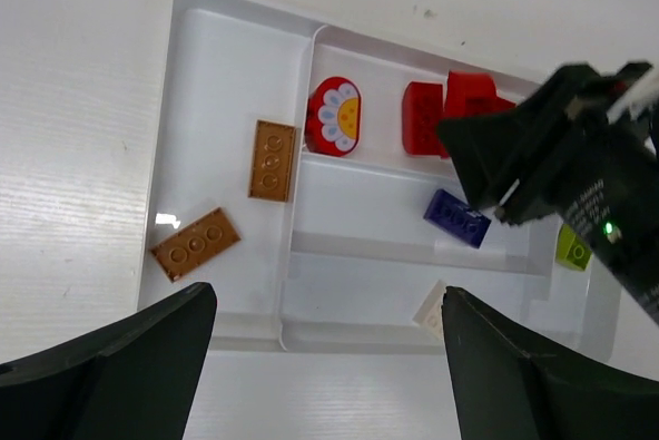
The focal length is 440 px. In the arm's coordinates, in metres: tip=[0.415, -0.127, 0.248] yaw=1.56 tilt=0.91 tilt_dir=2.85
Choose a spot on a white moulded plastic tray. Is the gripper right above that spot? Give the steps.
White moulded plastic tray: pixel (332, 270)
Going straight down, the gripper lands at: (242, 259)
Error right in the image ~ 0.079 m
Error up in the image ~ -0.010 m
Image right, in the arm's axes = (cos(yaw), sin(yaw)) = (cos(1.56), sin(1.56)) = (0.011, 1.000)
Image up, in the arm's axes = (-sin(yaw), cos(yaw)) = (-1.000, 0.011)
Move = error right * image right + error up * image up = 0.079 * (0.011, 1.000) + (-0.010) * (-1.000, 0.011) = (0.011, 0.079) m
Target = tip + move = (0.415, -0.127) + (0.011, 0.079) = (0.426, -0.048) m
Distance to move = sqrt(0.011**2 + 0.079**2) = 0.080 m
Lined up (within 0.02 m)? 0.080 >= 0.02, so no
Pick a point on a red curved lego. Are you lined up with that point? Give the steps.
Red curved lego: pixel (334, 103)
Going straight down, the gripper lands at: (242, 259)
Error right in the image ~ 0.068 m
Error up in the image ~ 0.127 m
Image right, in the arm's axes = (cos(yaw), sin(yaw)) = (cos(1.56), sin(1.56)) = (0.011, 1.000)
Image up, in the arm's axes = (-sin(yaw), cos(yaw)) = (-1.000, 0.011)
Move = error right * image right + error up * image up = 0.068 * (0.011, 1.000) + 0.127 * (-1.000, 0.011) = (-0.126, 0.069) m
Target = tip + move = (0.415, -0.127) + (-0.126, 0.069) = (0.289, -0.058) m
Distance to move = sqrt((-0.126)**2 + 0.069**2) = 0.144 m
Lined up (within 0.02 m)? 0.144 >= 0.02, so no
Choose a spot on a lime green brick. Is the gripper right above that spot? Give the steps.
Lime green brick: pixel (574, 253)
Going straight down, the gripper lands at: (242, 259)
Error right in the image ~ 0.339 m
Error up in the image ~ 0.003 m
Image right, in the arm's axes = (cos(yaw), sin(yaw)) = (cos(1.56), sin(1.56)) = (0.011, 1.000)
Image up, in the arm's axes = (-sin(yaw), cos(yaw)) = (-1.000, 0.011)
Move = error right * image right + error up * image up = 0.339 * (0.011, 1.000) + 0.003 * (-1.000, 0.011) = (0.001, 0.339) m
Target = tip + move = (0.415, -0.127) + (0.001, 0.339) = (0.416, 0.212) m
Distance to move = sqrt(0.001**2 + 0.339**2) = 0.339 m
Lined up (within 0.02 m)? 0.339 >= 0.02, so no
